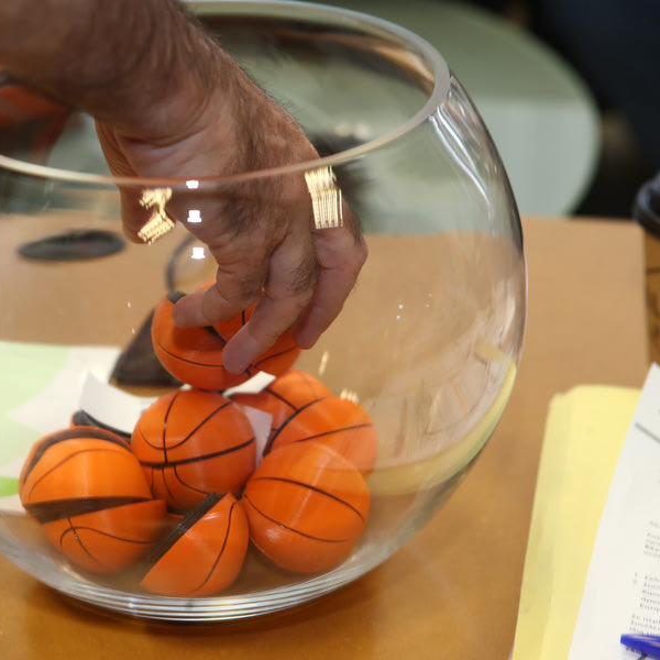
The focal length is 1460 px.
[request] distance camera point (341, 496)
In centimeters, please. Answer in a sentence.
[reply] The z-distance from the camera to point (341, 496) is 66.4 centimeters.
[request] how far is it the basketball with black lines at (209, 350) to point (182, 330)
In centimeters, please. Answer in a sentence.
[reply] distance from the basketball with black lines at (209, 350) to point (182, 330) is roughly 1.6 centimeters
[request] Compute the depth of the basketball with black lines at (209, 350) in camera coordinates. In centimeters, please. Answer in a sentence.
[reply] Looking through the camera, the basketball with black lines at (209, 350) is about 67.0 centimeters away.
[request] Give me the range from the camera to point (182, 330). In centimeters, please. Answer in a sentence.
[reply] The distance from the camera to point (182, 330) is 66.8 centimeters.
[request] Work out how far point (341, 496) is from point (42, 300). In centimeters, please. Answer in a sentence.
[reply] Taking depth into account, point (341, 496) and point (42, 300) are 17.0 centimeters apart.
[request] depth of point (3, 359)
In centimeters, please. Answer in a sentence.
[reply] By my estimate, point (3, 359) is 70.8 centimeters from the camera.
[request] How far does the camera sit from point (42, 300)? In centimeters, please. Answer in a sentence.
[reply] The camera is separated from point (42, 300) by 70.2 centimeters.
